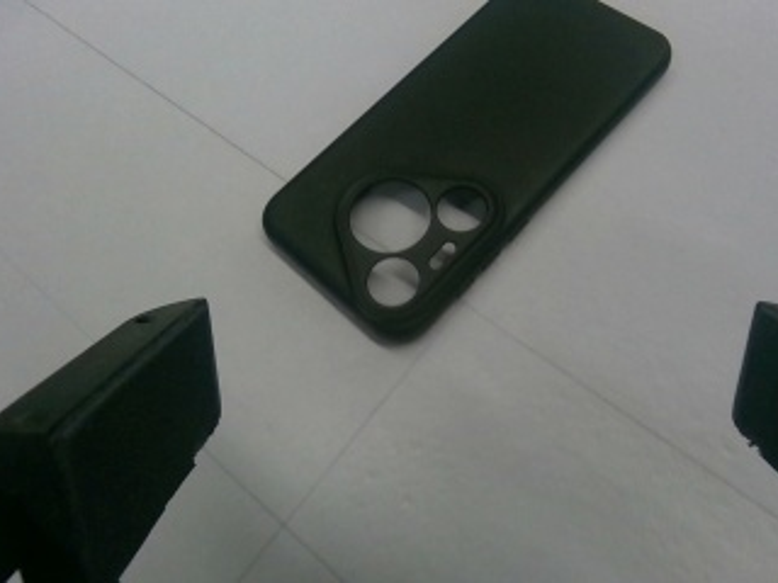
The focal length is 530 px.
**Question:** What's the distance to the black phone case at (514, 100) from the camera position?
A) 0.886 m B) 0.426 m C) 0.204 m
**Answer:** C) 0.204 m

